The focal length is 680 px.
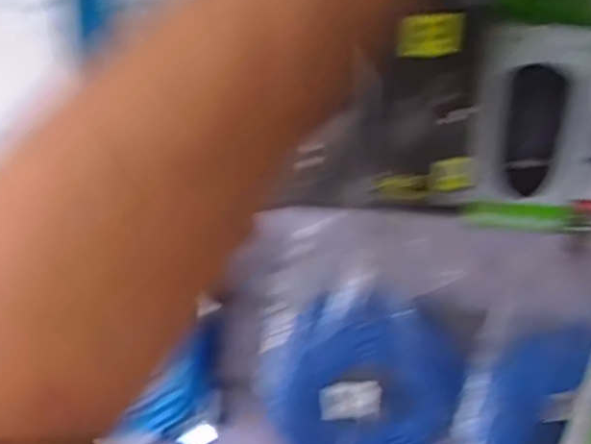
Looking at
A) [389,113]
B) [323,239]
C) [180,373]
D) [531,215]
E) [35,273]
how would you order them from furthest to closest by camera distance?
[180,373] > [323,239] > [531,215] > [389,113] > [35,273]

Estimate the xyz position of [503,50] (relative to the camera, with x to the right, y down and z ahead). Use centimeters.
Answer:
(14.3, -11.9, 46.3)

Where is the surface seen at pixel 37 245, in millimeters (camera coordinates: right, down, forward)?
(-69, 6, 190)

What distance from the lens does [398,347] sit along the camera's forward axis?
585mm

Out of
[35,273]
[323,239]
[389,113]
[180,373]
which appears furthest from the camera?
[180,373]

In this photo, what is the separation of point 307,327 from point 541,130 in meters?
0.257

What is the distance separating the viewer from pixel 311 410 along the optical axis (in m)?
0.619

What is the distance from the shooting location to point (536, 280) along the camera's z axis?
1.797ft

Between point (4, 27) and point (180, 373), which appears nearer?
point (4, 27)

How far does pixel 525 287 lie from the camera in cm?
55.3

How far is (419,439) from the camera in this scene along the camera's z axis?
0.592 meters

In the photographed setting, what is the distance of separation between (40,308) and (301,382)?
442mm

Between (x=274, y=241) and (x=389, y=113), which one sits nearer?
(x=389, y=113)

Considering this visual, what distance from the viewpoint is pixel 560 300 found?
550mm

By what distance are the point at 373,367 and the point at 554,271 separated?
0.574 feet

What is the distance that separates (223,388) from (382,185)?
0.946ft

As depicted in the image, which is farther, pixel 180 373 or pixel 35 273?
pixel 180 373

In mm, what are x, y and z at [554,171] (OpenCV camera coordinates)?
(196, -38, 502)

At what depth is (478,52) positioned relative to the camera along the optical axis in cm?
45.6

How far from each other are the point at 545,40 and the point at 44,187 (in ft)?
1.248

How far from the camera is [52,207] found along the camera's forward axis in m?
0.188

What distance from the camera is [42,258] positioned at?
0.626ft

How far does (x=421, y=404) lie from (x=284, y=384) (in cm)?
12.5
